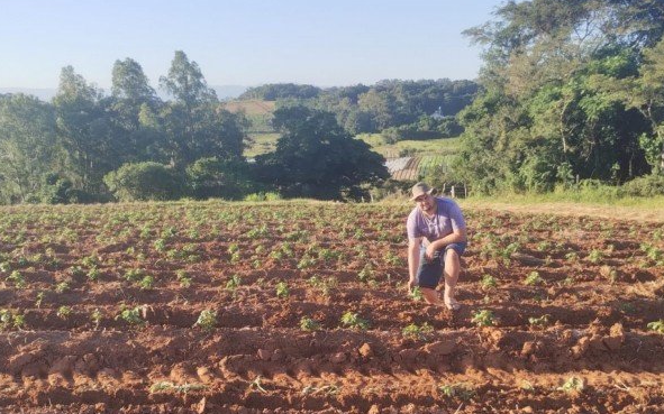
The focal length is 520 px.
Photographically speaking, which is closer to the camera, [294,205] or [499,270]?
[499,270]

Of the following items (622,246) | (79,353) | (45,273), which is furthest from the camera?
(622,246)

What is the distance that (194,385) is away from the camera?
4.74 metres

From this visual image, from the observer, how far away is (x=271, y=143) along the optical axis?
59313mm

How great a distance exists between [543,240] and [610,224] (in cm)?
306

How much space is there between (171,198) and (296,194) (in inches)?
332

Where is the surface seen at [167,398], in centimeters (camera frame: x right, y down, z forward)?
(-152, 178, 462)

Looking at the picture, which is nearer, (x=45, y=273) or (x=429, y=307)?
(x=429, y=307)

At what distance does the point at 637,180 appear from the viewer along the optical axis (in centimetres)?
1933

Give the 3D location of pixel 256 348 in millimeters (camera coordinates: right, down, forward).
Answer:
(-841, 1576, 5651)

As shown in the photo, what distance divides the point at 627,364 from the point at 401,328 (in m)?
2.38

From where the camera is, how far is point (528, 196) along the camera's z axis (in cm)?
2121

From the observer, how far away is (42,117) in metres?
31.0

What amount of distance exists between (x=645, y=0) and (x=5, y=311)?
37.4 metres

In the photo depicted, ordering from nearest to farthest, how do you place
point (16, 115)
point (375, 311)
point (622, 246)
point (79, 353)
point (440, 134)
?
1. point (79, 353)
2. point (375, 311)
3. point (622, 246)
4. point (16, 115)
5. point (440, 134)

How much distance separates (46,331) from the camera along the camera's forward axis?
590 cm

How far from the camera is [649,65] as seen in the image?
21.0 m

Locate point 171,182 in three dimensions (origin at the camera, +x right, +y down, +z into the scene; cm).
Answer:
(-882, -135, 2796)

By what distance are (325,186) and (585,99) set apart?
16.6 meters

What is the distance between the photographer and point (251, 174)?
33023mm

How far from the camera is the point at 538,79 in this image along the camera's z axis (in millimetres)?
25621

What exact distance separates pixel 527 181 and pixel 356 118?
57491 mm

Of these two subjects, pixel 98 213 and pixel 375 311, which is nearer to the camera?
pixel 375 311
